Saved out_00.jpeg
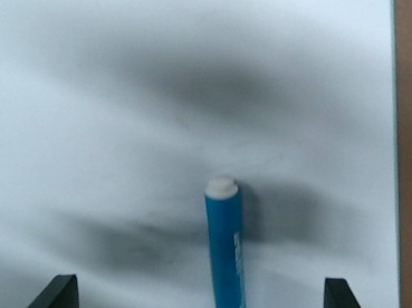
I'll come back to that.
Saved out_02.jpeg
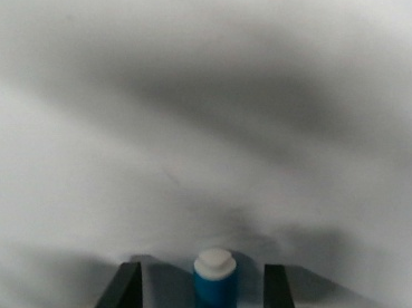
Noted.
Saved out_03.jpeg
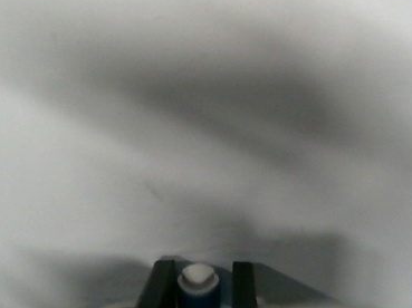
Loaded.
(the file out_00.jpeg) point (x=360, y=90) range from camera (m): 0.188
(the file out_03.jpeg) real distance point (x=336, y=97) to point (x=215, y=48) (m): 0.043
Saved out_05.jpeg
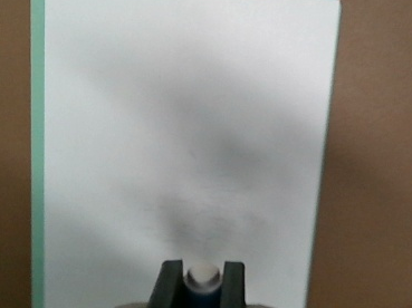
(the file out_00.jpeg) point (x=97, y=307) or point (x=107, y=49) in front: point (x=107, y=49)
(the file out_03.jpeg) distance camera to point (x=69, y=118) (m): 0.153
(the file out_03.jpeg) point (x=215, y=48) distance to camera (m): 0.141
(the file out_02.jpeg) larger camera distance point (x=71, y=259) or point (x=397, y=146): point (x=71, y=259)
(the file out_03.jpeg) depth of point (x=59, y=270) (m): 0.171
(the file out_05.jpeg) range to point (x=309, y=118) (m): 0.310
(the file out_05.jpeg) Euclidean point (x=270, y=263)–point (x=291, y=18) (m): 0.186
